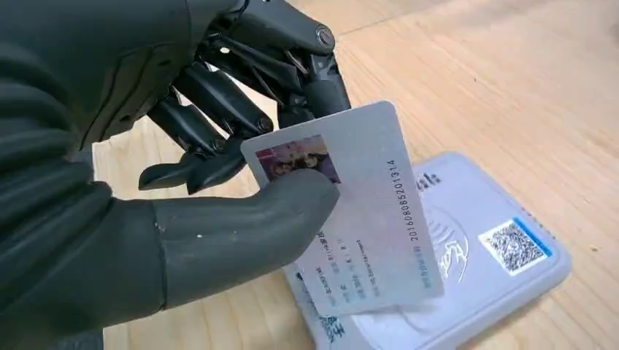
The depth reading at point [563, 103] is 238 millimeters.
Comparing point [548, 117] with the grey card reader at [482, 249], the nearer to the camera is the grey card reader at [482, 249].
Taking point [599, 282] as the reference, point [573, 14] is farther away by 152 millimeters.
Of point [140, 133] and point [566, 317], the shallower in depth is point [566, 317].
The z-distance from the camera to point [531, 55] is 277 millimeters.
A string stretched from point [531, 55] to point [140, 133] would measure 348 millimeters.
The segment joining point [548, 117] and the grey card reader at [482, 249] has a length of 150 millimeters.
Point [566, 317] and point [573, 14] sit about 312 millimeters from each other.
